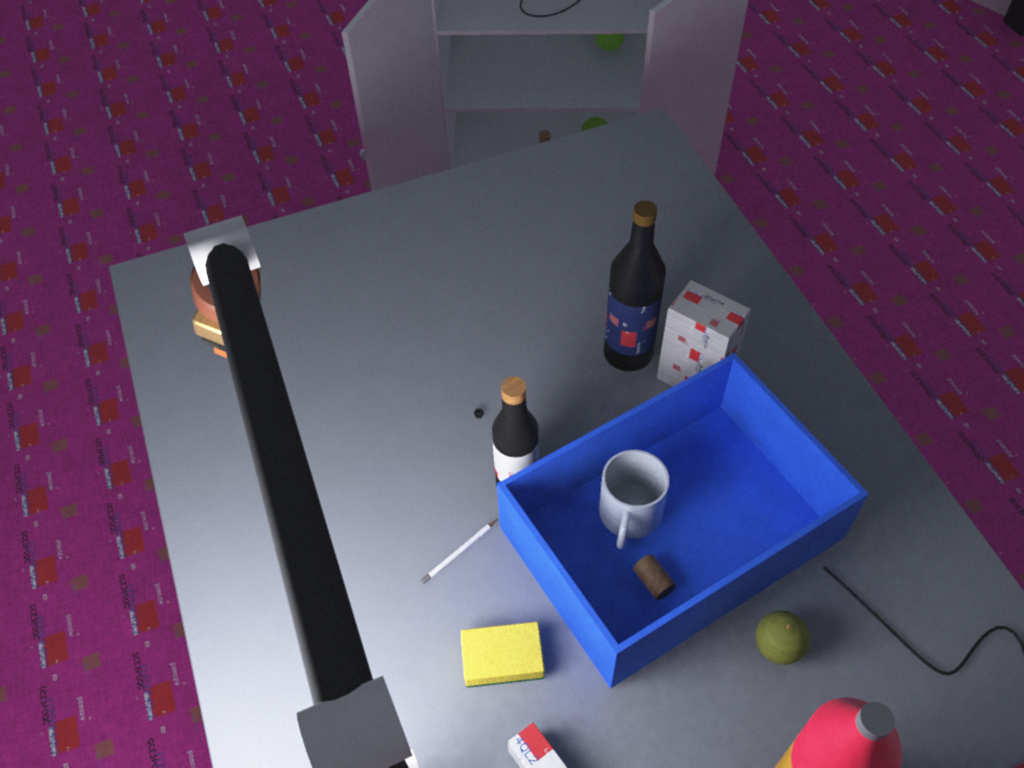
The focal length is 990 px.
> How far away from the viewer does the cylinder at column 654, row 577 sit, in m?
1.26 m
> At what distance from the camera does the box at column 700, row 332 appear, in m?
1.34 m
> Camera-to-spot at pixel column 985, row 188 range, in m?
2.76 m
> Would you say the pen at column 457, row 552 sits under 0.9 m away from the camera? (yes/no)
No
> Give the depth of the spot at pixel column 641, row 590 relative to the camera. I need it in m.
1.28 m
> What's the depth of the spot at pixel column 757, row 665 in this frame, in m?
1.22 m
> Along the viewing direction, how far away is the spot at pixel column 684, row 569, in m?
1.30 m
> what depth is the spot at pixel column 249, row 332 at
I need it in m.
0.89 m
